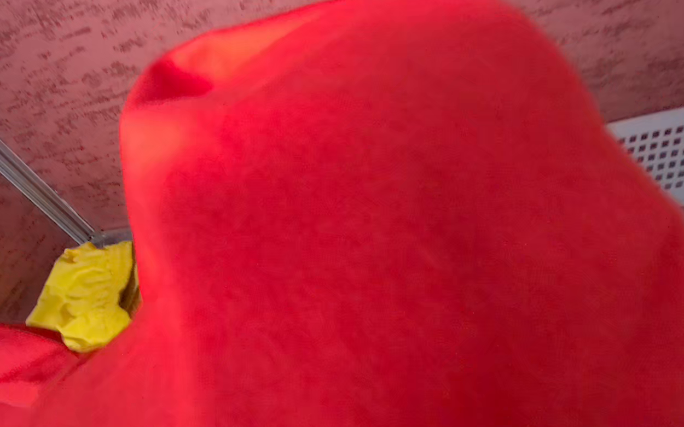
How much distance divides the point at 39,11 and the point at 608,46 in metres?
0.751

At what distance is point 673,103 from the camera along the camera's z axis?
0.558 meters

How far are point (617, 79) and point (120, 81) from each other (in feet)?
2.288

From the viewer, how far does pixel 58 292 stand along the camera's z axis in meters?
0.660

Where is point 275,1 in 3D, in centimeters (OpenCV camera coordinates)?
(-8.7, -25.0, 46.1)

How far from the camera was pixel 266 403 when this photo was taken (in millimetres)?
65

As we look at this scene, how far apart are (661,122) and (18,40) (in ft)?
2.833

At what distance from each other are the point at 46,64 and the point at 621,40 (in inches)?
31.52

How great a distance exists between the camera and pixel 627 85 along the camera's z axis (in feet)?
1.771

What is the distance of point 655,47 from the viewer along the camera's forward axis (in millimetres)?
507

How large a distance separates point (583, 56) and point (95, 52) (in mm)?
667

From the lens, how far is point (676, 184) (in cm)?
51.9

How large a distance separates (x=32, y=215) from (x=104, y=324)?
1.238ft

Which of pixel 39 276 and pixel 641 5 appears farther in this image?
pixel 39 276

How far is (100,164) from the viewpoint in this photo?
686mm

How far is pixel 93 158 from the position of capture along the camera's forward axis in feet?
2.209

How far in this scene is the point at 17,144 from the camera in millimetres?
655

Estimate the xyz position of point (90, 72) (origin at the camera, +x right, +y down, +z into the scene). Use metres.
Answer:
(-0.405, -0.214, 0.536)

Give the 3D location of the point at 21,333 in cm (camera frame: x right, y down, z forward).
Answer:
(-18.7, 6.6, 18.5)
